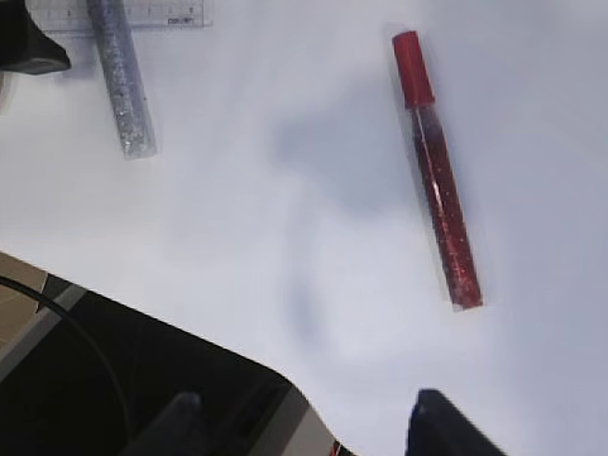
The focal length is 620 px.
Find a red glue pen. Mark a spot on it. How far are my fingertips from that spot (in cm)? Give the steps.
Where the fingertips would meet: pixel (302, 408), depth ≈ 12.1 cm
Red glue pen: pixel (439, 177), depth ≈ 28.6 cm
Ahead = object depth - fingertip depth = 28.6 - 12.1 = 16.5 cm
Right of the fingertips ≈ 6.1 cm
Down from the fingertips ≈ -7.2 cm
Straight-line distance = √(ahead² + right² + down²) = √(16.5² + 6.1² + (-7.2)²) = 19.0 cm
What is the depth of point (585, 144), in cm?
28.5
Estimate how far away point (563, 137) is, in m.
0.286
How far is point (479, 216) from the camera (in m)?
0.296
